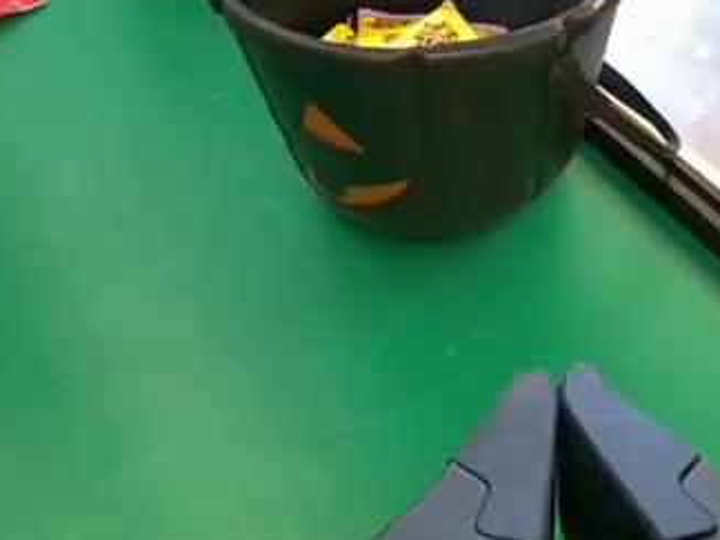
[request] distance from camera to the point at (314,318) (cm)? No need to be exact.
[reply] 35 cm
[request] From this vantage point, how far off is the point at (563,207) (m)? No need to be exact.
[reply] 0.37 m
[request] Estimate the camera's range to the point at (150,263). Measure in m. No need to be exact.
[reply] 0.39 m
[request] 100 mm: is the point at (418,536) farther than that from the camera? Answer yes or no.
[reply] no
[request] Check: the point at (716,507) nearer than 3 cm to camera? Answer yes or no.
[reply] no
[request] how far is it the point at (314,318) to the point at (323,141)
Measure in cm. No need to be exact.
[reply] 9 cm
